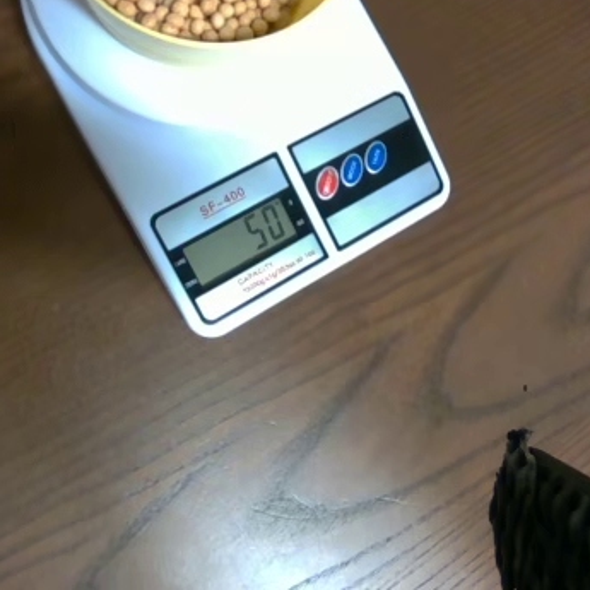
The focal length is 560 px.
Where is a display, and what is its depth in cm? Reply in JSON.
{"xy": [260, 230], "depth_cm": 25.5}
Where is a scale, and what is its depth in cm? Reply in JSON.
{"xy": [267, 159], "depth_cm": 25.5}
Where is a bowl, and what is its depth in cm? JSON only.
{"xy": [165, 48], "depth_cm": 20.1}
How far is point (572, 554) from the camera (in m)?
0.08
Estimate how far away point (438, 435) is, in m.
0.28
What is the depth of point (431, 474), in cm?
28.1
